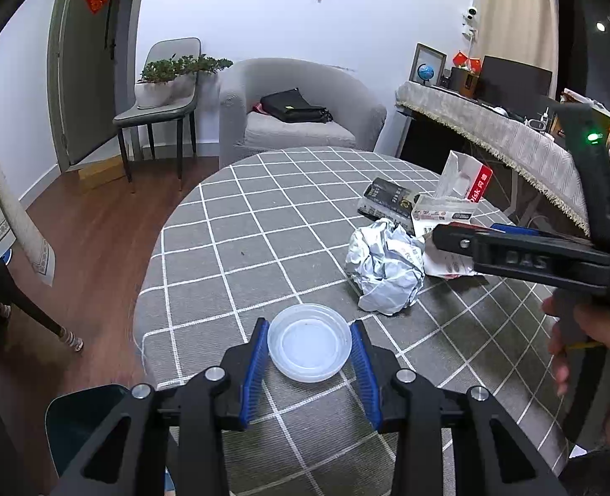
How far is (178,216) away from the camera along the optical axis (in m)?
0.208

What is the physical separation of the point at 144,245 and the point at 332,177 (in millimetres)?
903

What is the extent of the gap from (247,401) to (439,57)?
6.605 feet

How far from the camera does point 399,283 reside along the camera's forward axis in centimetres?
14.6

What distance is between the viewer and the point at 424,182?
35.6cm

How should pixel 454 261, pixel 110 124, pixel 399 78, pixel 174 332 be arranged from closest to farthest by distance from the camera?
pixel 174 332, pixel 454 261, pixel 399 78, pixel 110 124

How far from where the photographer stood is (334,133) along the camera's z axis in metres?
1.054

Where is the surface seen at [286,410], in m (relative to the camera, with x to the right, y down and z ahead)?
(-0.009, 0.079, 0.107)

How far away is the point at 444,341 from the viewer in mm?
148

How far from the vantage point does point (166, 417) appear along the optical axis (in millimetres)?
60

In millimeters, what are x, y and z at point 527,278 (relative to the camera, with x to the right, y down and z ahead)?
(115, 14, 95)

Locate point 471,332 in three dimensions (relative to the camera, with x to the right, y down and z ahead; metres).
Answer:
(0.125, 0.062, 0.155)

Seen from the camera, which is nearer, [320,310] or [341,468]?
[341,468]

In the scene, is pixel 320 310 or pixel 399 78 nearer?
pixel 320 310

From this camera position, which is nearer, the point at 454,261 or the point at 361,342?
the point at 361,342

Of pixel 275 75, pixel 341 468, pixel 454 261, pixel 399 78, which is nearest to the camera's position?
pixel 341 468

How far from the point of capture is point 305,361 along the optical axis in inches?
4.67

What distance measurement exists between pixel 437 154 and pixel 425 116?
288mm

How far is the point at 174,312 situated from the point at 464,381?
0.618ft

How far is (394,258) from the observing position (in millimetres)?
148

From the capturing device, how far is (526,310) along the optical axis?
178 mm

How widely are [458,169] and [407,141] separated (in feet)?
4.317

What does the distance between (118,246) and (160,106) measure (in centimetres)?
74.7
